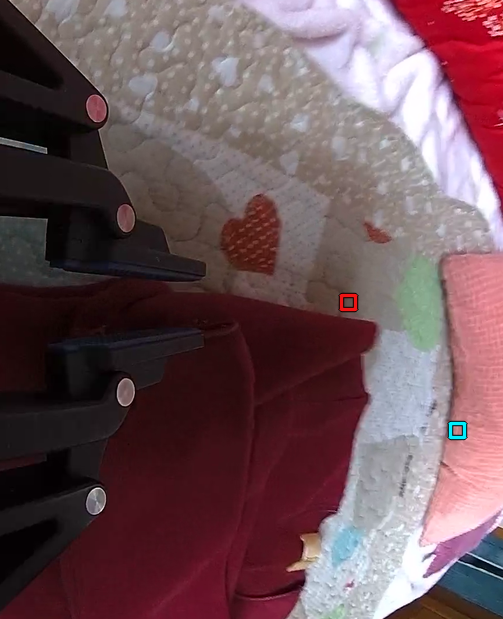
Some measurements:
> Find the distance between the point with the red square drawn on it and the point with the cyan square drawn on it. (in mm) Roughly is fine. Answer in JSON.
{"estimate_mm": 244}
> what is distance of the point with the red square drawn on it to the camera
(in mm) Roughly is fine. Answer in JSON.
{"estimate_mm": 249}
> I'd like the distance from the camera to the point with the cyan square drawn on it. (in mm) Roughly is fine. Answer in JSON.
{"estimate_mm": 349}
